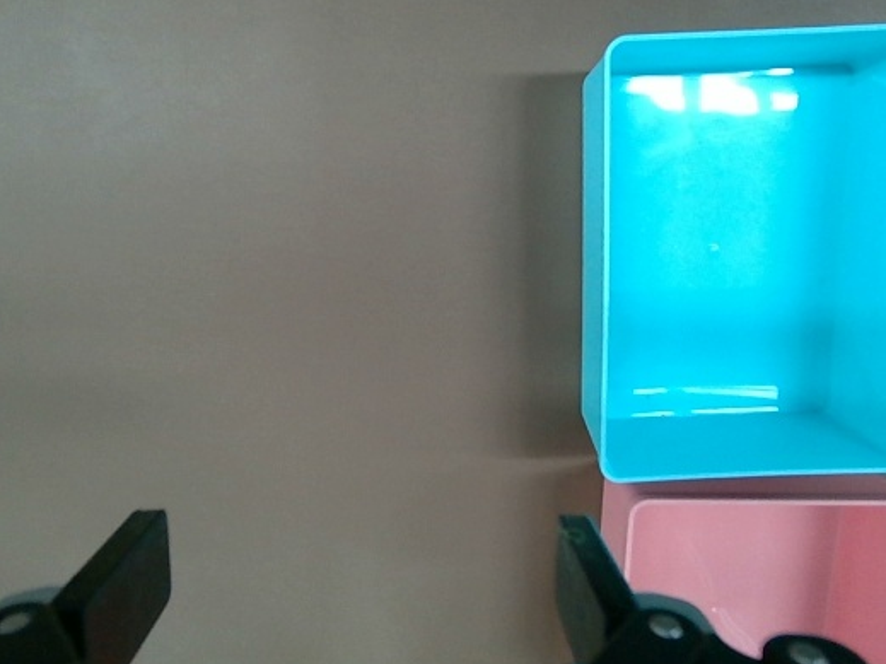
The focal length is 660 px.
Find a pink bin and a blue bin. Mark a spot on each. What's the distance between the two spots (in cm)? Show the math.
Pink bin: at (830, 559), depth ≈ 60.5 cm
Blue bin: at (767, 168), depth ≈ 54.4 cm
Offset in the image plane ≈ 36.2 cm
Depth offset = 60.5 − 54.4 = 6.1 cm
Straight-line distance = √(offset in the image plane² + depth offset²) = √(36.2² + 6.1²) = 36.7 cm
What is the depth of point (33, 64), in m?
0.535
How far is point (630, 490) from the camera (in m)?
0.521
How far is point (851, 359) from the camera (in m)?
0.546
